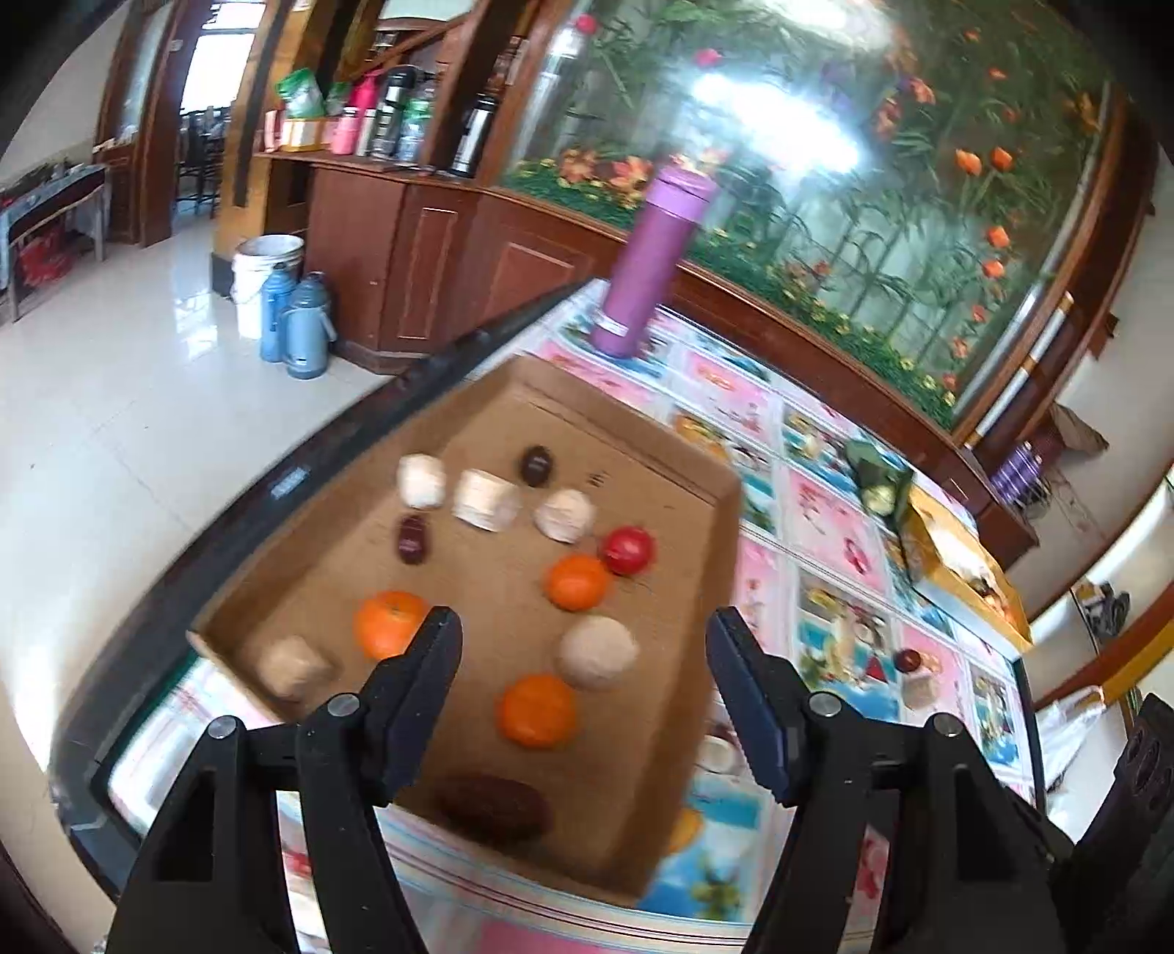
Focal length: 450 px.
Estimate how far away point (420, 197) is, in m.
1.083
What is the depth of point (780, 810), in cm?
19.2
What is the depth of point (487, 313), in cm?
141.0
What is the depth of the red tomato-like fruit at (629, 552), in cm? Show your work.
Actual span: about 2.8 cm
Endpoints: (613, 530), (642, 569)
Apparent span = sqrt((642 - 613)^2 + (569 - 530)^2) = 49 px
Distance = focal length * actual span / apparent span = 450 * 2.8 / 49 = 25.7 cm
